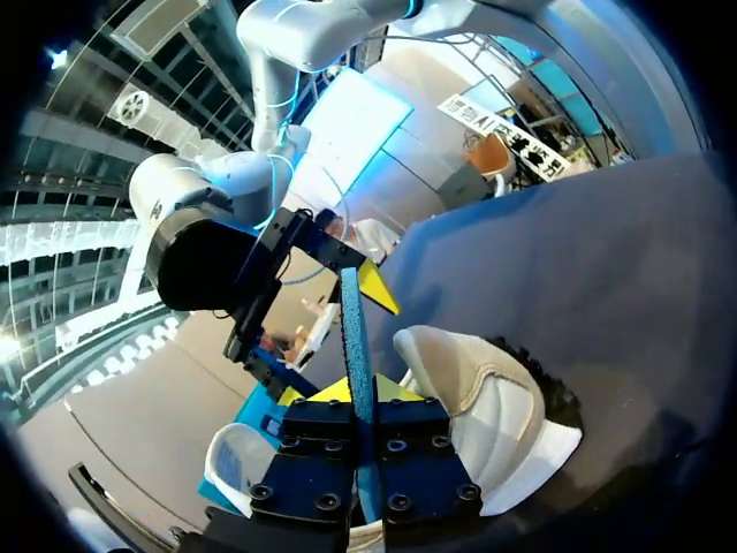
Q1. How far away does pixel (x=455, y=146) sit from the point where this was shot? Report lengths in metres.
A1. 1.774

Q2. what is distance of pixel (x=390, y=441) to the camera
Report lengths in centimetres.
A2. 6.4

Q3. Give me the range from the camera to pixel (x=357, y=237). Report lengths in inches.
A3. 71.5

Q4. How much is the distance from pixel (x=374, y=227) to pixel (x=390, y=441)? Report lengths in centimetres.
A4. 182.2

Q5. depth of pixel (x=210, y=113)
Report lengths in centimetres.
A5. 340.0

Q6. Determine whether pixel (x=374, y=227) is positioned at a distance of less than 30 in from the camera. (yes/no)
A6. No.

